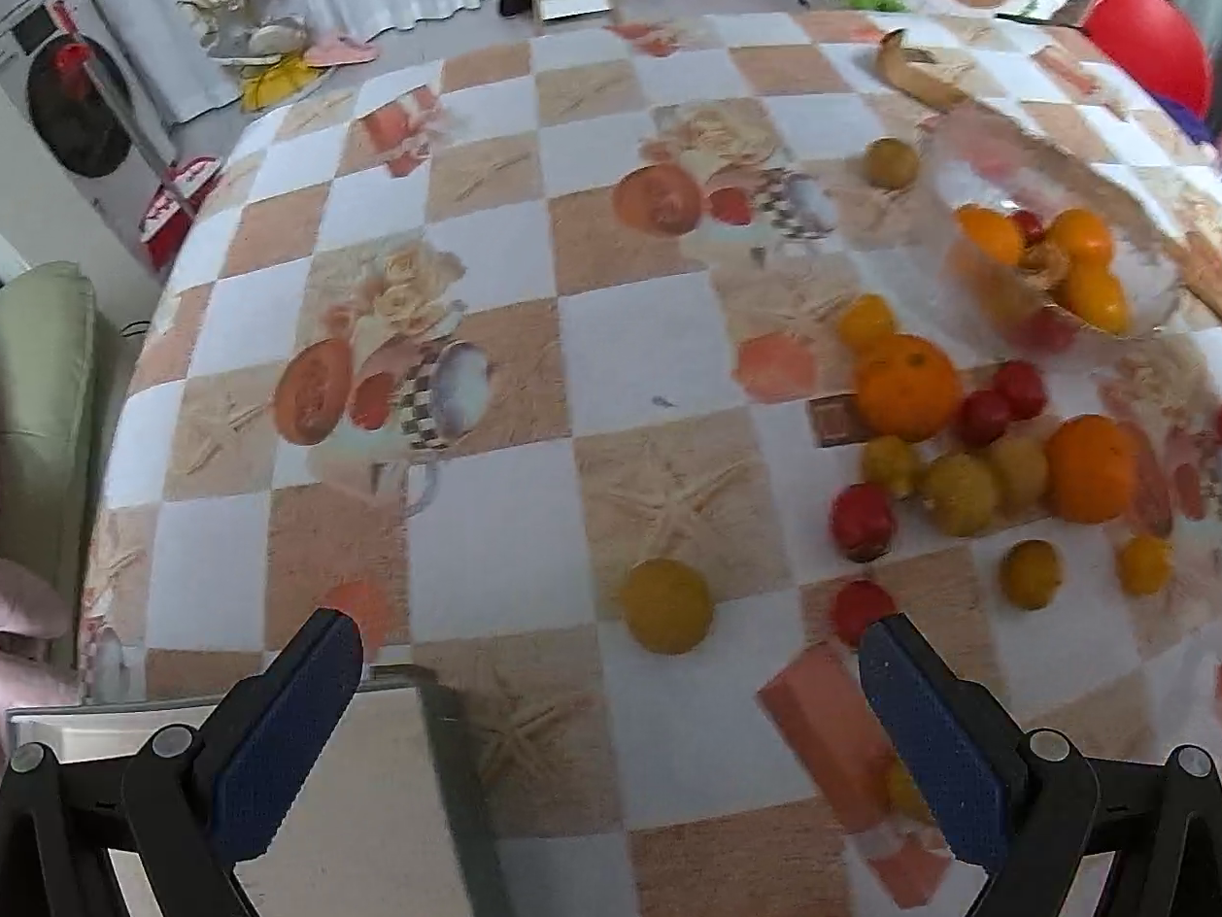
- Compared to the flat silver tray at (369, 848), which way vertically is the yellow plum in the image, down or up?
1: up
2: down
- 1: up
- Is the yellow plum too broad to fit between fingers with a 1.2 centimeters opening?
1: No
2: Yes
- 2: Yes
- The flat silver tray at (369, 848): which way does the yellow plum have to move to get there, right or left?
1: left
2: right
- 1: left
